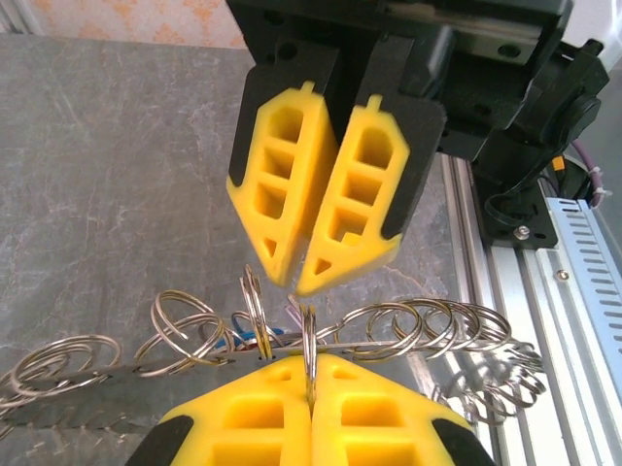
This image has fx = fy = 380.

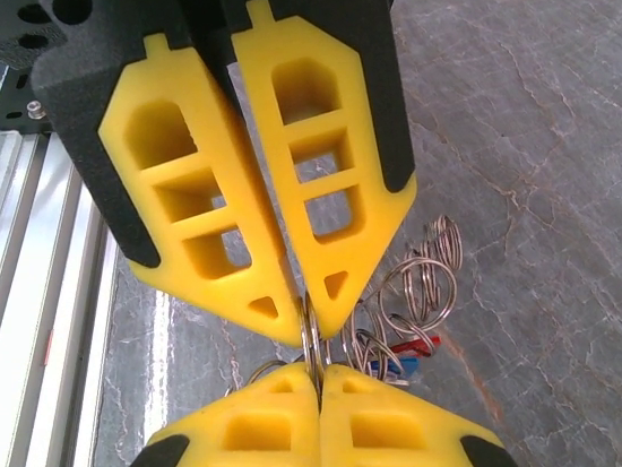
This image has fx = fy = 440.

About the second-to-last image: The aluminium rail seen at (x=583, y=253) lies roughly 38 centimetres from the fingertips.
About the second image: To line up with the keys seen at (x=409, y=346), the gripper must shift right.
